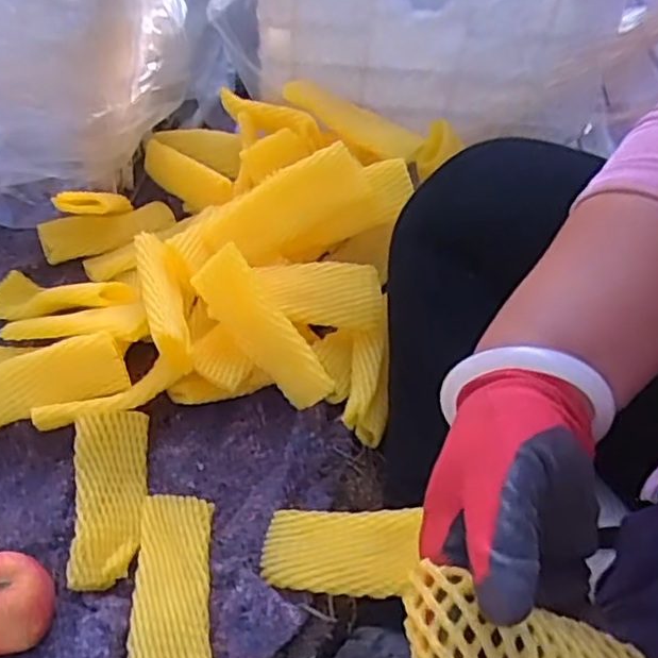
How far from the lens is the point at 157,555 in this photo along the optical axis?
0.545 meters

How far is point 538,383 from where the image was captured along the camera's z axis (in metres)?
0.345

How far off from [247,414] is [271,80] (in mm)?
375

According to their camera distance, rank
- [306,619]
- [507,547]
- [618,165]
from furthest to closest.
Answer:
[306,619], [618,165], [507,547]

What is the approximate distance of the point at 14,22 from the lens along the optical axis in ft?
1.959

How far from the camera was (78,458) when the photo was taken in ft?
1.873

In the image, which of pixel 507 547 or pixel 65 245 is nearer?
pixel 507 547

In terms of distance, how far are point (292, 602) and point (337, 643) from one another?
4.4 centimetres

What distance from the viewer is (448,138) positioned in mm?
739

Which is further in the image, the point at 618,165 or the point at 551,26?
the point at 551,26

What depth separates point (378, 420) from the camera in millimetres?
620

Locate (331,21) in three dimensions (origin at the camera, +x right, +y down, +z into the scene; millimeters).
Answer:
(-3, -310, 737)

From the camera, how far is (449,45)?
761mm

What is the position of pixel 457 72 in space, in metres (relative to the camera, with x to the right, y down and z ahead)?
(0.127, -0.265, 0.780)

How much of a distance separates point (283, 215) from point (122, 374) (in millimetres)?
206

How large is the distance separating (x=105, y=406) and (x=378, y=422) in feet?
0.774

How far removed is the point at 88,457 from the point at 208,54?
1.760 ft

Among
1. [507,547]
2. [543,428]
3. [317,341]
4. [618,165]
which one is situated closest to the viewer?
[507,547]

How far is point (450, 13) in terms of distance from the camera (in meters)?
0.742

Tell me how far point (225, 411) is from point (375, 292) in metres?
0.178

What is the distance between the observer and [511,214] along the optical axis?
607 mm

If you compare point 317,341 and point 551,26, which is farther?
point 551,26

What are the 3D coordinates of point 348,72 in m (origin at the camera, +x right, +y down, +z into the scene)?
(0.015, -0.272, 0.779)
